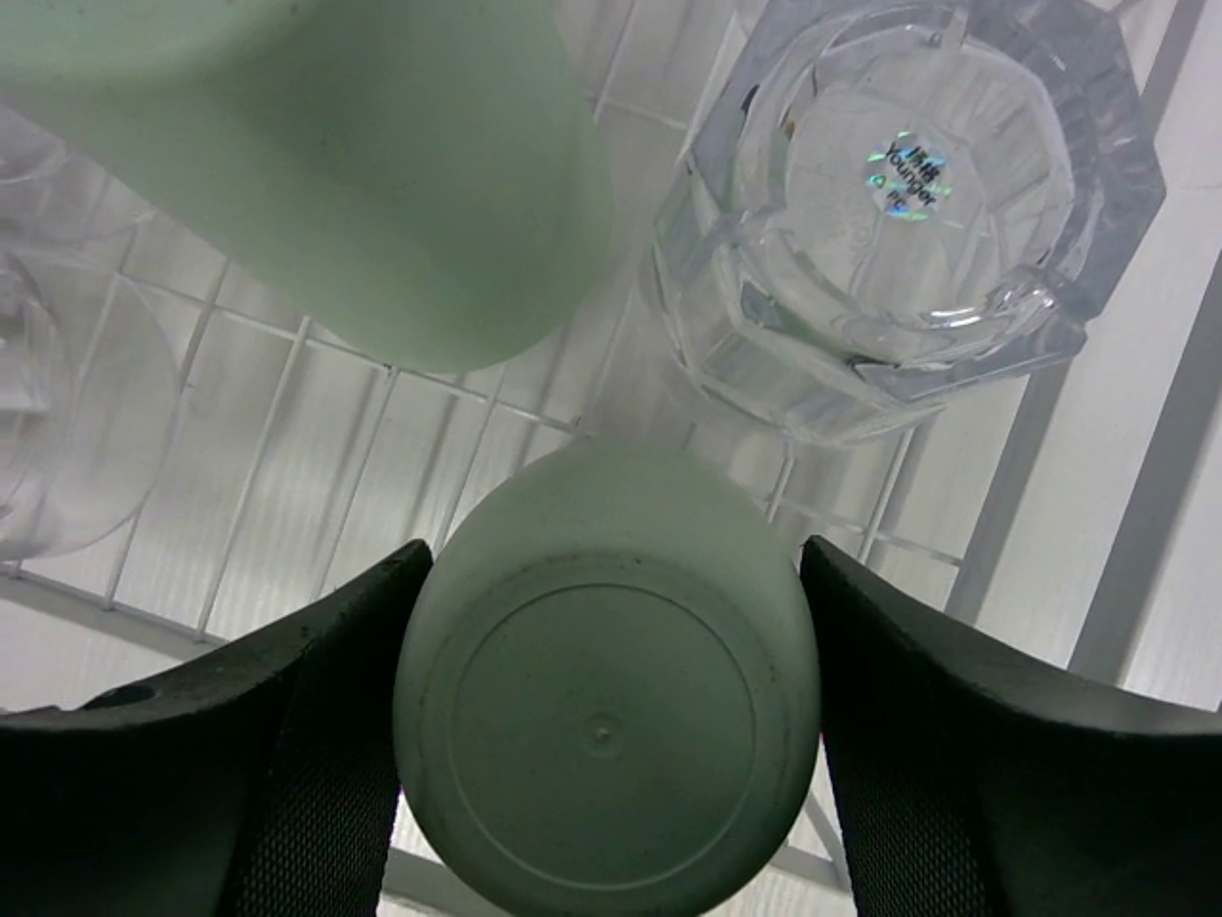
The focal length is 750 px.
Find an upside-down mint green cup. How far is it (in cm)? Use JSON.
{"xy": [608, 707], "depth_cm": 9.1}
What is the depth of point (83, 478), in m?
0.24
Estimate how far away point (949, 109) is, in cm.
11.0
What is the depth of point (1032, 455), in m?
0.24
